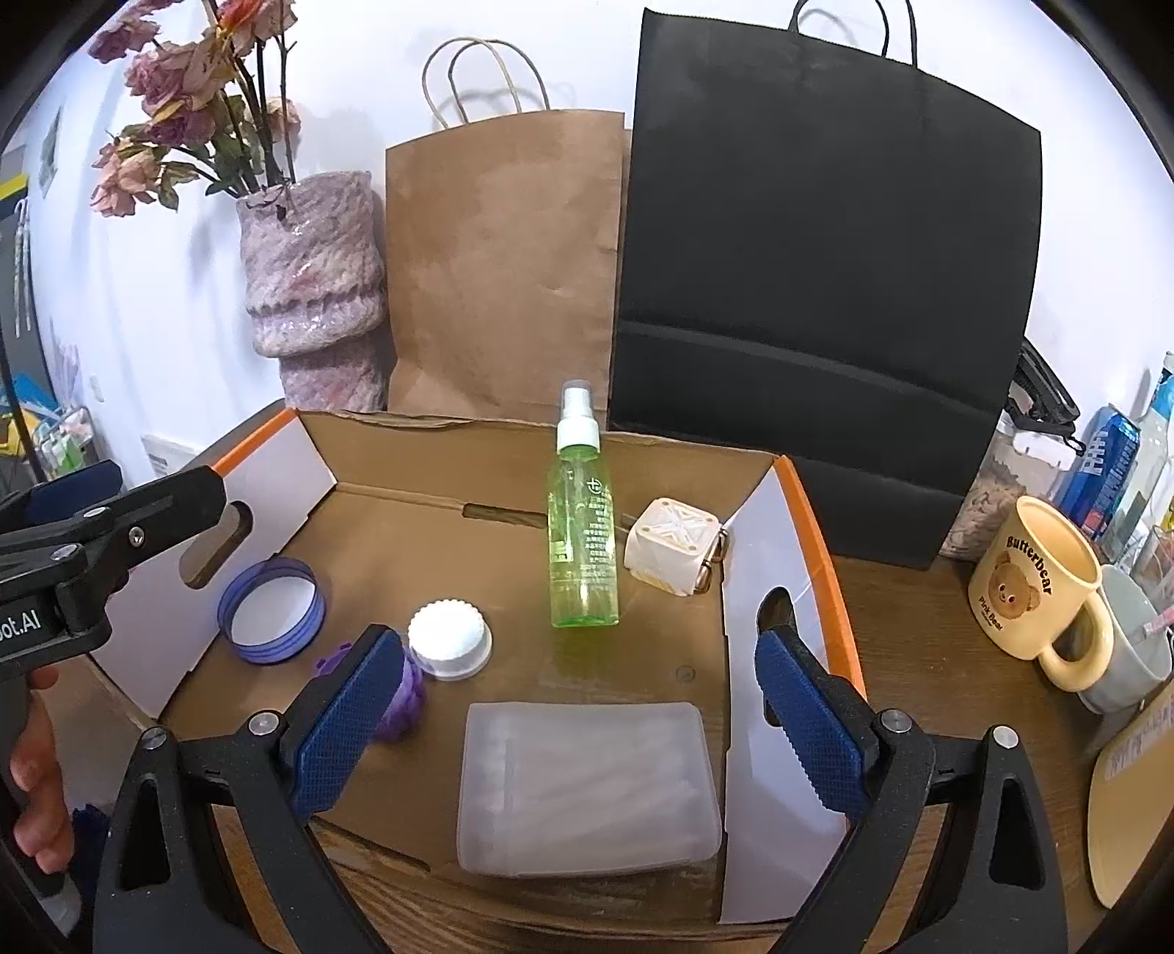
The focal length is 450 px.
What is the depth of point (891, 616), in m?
0.224
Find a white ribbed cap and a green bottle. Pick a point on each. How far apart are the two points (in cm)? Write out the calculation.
White ribbed cap: at (450, 641), depth ≈ 19.2 cm
Green bottle: at (580, 518), depth ≈ 20.9 cm
Offset in the image plane ≈ 8.1 cm
Depth offset = 20.9 - 19.2 = 1.7 cm
Distance = sqrt(offset in the image plane^2 + depth offset^2) = sqrt(8.1^2 + 1.7^2) = 8.3 cm
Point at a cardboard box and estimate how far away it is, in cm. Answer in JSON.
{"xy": [405, 514], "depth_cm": 28.6}
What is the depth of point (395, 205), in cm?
28.8
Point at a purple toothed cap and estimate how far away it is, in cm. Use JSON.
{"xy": [405, 710], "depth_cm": 16.0}
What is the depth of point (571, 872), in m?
0.102
